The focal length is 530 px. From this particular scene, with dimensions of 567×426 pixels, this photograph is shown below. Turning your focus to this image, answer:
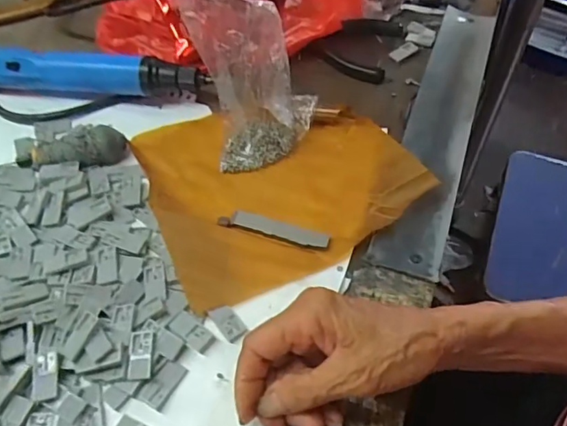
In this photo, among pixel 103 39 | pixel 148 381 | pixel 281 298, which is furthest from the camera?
pixel 103 39

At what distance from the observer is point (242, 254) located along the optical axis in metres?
0.366

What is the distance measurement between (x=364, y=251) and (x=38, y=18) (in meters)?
0.437

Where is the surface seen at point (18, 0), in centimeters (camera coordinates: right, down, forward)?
(-29.7, -23.9, 60.2)

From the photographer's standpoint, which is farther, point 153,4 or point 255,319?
point 153,4

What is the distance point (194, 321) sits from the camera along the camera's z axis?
331 mm

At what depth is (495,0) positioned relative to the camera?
1.885 feet

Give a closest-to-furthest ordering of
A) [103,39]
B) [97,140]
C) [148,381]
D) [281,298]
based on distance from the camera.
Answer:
[148,381] < [281,298] < [97,140] < [103,39]

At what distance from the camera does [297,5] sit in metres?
0.556

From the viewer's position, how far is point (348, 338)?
270 mm

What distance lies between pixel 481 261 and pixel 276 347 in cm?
95.8

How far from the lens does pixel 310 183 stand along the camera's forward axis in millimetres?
411

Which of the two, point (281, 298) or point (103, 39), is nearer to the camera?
point (281, 298)

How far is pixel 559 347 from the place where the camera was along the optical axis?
305 millimetres

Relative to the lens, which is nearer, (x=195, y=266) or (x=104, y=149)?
(x=195, y=266)

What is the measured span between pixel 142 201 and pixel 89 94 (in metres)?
0.148

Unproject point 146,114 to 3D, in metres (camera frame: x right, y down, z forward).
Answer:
(-0.124, -0.089, 0.480)

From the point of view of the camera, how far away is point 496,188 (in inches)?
51.64

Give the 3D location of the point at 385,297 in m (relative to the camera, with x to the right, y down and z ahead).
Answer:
(0.069, 0.057, 0.350)

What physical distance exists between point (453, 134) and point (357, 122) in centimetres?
8.3

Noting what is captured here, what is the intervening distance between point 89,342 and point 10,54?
30.2cm

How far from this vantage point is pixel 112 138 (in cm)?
42.0

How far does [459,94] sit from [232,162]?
21.8 centimetres
